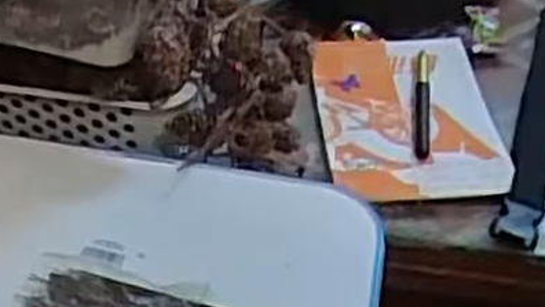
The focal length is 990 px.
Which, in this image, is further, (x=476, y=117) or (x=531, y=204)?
(x=476, y=117)

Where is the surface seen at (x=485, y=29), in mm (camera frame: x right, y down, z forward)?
(173, -103, 844)

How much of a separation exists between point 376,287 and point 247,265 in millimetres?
66

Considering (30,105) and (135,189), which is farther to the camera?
(30,105)

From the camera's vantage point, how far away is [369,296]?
1.659ft

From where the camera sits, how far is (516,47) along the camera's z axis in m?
0.841

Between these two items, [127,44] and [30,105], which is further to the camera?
[30,105]

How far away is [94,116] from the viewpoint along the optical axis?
0.630 m

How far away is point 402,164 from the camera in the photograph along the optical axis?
2.415ft

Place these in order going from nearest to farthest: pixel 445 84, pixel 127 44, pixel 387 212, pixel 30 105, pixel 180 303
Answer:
pixel 180 303 < pixel 127 44 < pixel 30 105 < pixel 387 212 < pixel 445 84

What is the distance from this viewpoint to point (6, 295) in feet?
1.671

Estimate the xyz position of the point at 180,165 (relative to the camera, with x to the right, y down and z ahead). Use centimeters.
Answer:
(-5.3, 0.7, 57.7)

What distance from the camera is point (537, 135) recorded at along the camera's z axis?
76.1 centimetres

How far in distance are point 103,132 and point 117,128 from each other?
1.2cm

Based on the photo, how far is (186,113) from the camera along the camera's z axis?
2.020 feet

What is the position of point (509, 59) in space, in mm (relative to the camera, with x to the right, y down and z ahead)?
(189, -77, 830)

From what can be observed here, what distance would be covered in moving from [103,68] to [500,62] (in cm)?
37.6

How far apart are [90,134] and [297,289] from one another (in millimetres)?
204

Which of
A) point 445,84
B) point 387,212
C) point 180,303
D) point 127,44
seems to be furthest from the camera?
point 445,84

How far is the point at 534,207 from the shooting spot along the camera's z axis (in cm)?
69.1

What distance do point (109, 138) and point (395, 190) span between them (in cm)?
20.6

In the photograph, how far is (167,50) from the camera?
1.879 feet

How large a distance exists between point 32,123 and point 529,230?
333mm
